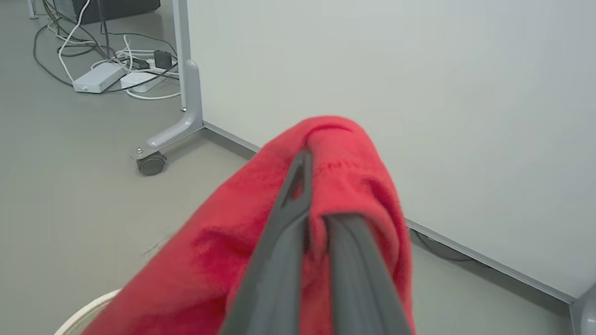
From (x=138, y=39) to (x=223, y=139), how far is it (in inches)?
34.96

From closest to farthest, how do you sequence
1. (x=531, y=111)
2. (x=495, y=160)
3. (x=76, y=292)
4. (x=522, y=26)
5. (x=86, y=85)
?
(x=522, y=26) < (x=531, y=111) < (x=495, y=160) < (x=76, y=292) < (x=86, y=85)

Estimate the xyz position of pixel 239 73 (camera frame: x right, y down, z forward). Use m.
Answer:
(-0.135, -0.218, 0.720)

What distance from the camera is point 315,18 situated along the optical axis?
0.55m

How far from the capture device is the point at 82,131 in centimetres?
91.9

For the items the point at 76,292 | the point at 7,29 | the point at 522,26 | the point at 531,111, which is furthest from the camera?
the point at 7,29

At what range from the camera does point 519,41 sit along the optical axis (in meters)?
0.40

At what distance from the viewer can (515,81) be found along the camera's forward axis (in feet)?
1.41

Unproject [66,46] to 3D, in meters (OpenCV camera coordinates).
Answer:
(-1.005, -0.522, 1.352)

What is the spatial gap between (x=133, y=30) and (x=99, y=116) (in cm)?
99.6

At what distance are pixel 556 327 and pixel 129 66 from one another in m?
1.50

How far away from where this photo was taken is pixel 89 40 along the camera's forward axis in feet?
4.68

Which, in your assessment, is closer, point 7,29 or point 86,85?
point 86,85

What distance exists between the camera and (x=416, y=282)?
0.65m

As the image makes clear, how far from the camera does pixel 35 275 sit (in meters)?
0.59

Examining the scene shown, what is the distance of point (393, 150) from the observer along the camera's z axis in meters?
0.60

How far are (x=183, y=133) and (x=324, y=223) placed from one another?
837mm

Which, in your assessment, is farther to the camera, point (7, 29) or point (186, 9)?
point (7, 29)

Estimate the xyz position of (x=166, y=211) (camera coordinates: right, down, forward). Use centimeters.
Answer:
(-29.4, 9.7, 72.6)

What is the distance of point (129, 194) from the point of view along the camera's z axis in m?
0.76

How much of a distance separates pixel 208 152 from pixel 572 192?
0.82m

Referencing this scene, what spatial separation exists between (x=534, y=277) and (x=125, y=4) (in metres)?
2.23

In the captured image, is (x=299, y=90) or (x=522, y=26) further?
(x=299, y=90)
